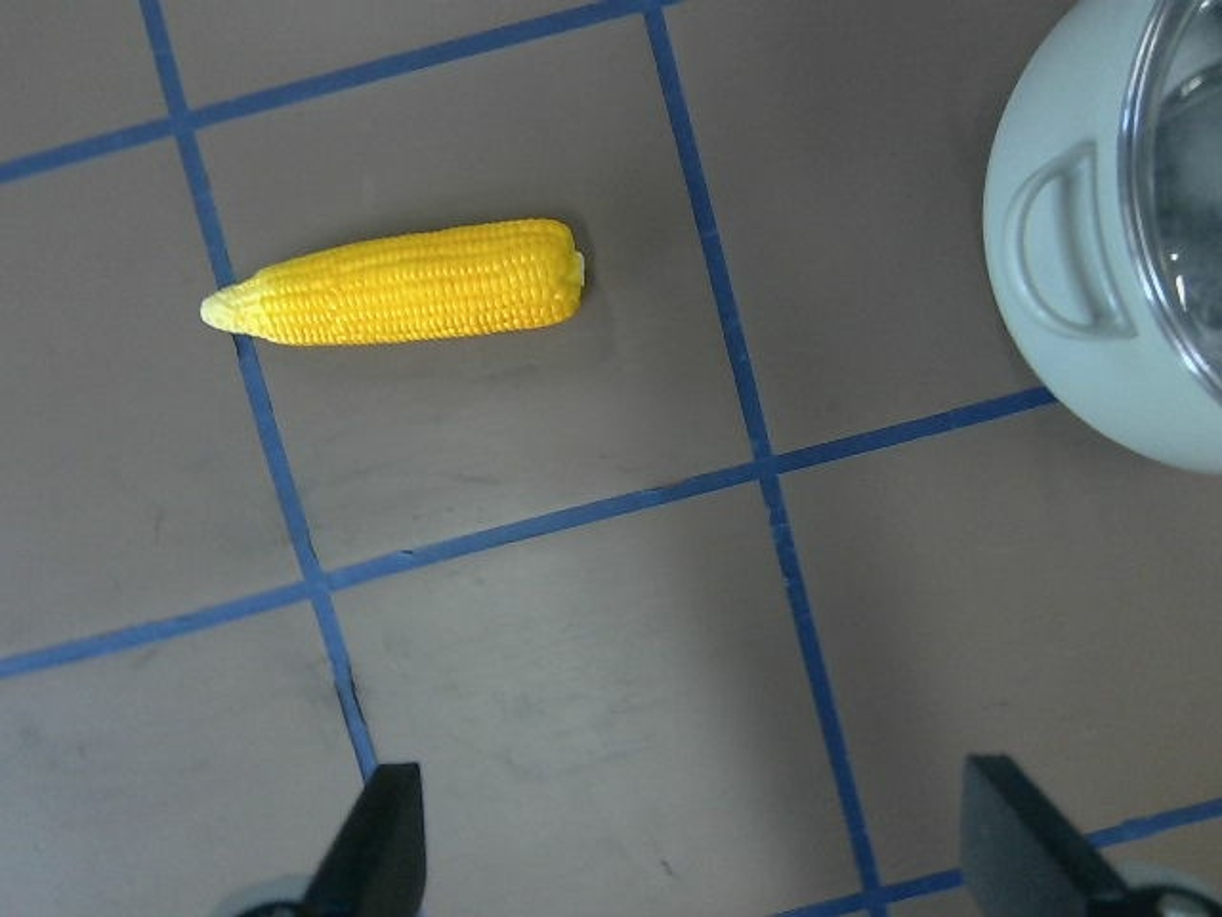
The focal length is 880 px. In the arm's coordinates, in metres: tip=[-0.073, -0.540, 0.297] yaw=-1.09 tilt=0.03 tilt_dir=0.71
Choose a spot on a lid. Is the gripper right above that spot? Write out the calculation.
Lid: pixel (1169, 153)
Where the gripper would land: (645, 531)
Error right in the image ≈ 0.239 m
Error up in the image ≈ 0.177 m
Image right, in the arm's axes = (cos(yaw), sin(yaw)) = (cos(-1.09), sin(-1.09)) = (0.462, -0.887)
Image up, in the arm's axes = (-sin(yaw), cos(yaw)) = (0.887, 0.462)
Move = error right × image right + error up × image up = 0.239 × (0.462, -0.887) + 0.177 × (0.887, 0.462) = (0.267, -0.130) m
Target = tip + move = (-0.073, -0.540) + (0.267, -0.130) = (0.194, -0.670) m
Distance to move = √(0.267² + (-0.130)²) = 0.297 m
Lined up (within 0.02 m)? 0.297 ≥ 0.02, so no
